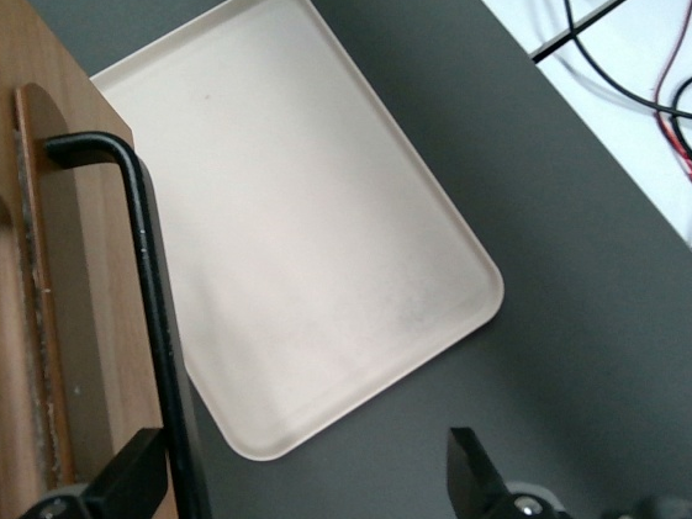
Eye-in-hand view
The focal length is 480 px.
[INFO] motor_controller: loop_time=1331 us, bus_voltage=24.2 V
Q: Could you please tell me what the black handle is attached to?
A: A brown wooden panel
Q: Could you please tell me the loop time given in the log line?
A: 1331 us
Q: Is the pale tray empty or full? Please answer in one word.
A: Empty
Q: What distance separates the point at (56, 318) from the handle bar at (154, 296) in cm? Answer in JSON.
A: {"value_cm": 2.9}
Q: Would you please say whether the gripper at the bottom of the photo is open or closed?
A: The gripper is open.
